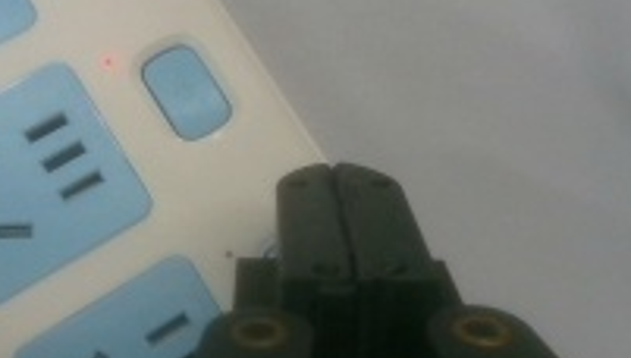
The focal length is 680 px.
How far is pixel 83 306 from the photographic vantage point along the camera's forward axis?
0.368 ft

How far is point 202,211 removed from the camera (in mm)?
120

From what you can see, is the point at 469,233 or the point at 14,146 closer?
the point at 14,146

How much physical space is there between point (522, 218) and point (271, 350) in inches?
4.28

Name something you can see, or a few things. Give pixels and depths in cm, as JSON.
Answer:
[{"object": "white power strip", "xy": [32, 130], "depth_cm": 11.8}, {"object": "tiny red light", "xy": [111, 61], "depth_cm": 12.3}]

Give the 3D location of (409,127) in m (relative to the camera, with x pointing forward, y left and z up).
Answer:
(0.164, -0.022, 0.012)

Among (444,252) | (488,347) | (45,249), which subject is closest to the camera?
(488,347)

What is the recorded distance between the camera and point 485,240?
160 millimetres

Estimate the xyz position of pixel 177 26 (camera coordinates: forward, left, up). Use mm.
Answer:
(127, 26, 29)

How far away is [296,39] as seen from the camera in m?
0.164

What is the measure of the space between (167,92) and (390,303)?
0.065 meters

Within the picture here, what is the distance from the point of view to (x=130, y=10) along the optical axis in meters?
0.126

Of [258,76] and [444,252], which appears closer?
[258,76]

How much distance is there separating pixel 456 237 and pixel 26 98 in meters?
0.097

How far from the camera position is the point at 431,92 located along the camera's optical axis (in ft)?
0.547

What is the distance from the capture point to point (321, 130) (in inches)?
6.27

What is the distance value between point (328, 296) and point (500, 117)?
105 mm

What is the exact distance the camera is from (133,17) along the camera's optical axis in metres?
0.126
